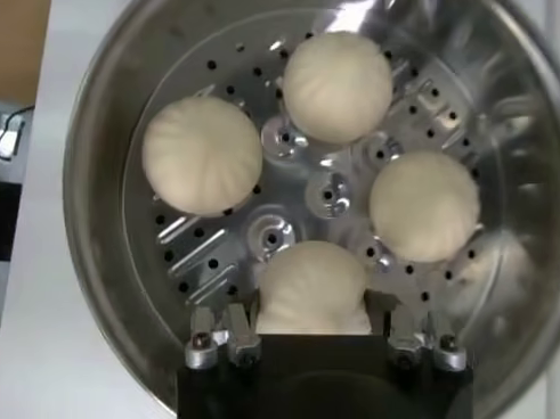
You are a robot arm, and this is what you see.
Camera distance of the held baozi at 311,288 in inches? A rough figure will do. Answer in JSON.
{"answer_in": 9}

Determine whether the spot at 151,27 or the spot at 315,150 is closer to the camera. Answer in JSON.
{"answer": "spot at 151,27"}

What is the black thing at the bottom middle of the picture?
It is the gripper of the robot or hand-held tool.

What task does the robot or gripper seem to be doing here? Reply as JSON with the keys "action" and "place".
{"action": "picking up or placing a bun", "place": "metal steamer"}

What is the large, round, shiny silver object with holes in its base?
It is a metal steamer pot or basket.

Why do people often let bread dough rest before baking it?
Resting gives the yeast time to make gas, so the dough rises and the bread turns out lighter.

